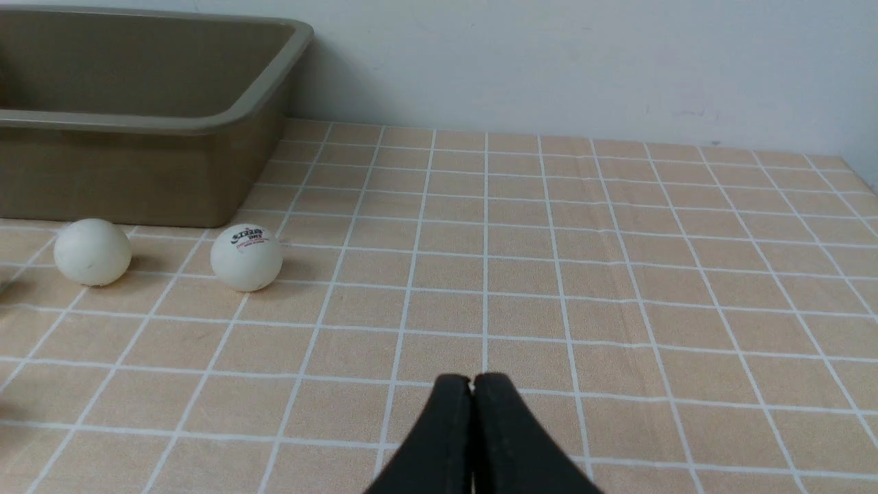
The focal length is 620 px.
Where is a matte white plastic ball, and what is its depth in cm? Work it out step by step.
Pixel: (92, 245)
Edge pixels: (92, 219), (92, 285)
Apparent size = 285 − 219 = 66 px
Actual size ≈ 3.9 cm
Distance = focal length × actual size ÷ apparent size = 620 × 3.9 ÷ 66 = 36.6 cm
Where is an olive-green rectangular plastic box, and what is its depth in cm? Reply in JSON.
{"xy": [145, 93], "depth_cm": 55.4}
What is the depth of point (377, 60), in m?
0.56
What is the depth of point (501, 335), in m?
0.35
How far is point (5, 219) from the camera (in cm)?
43.0
